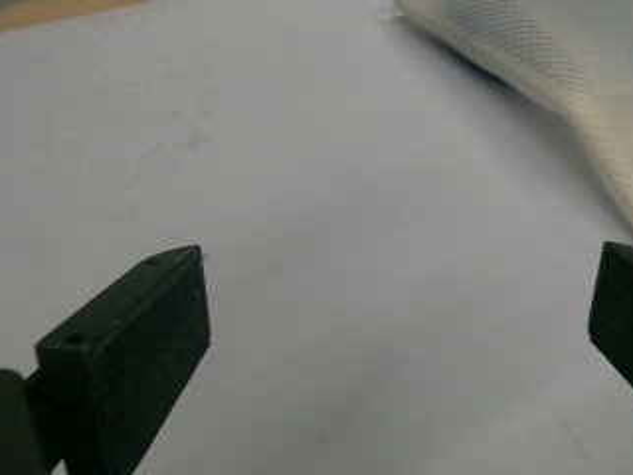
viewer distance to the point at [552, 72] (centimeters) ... 19.1
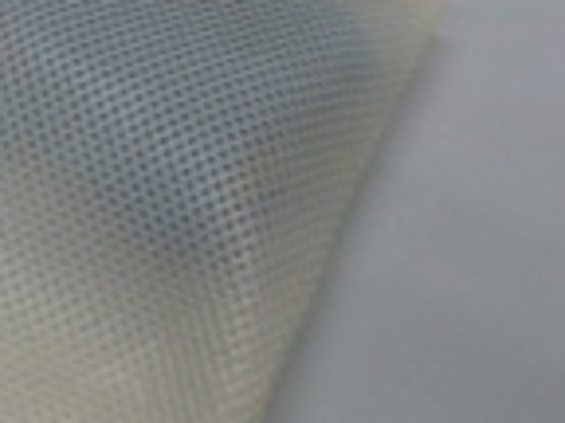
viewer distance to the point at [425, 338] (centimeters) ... 26.4
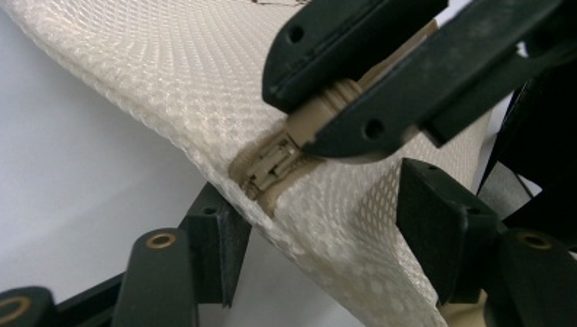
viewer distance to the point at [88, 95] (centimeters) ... 12.2
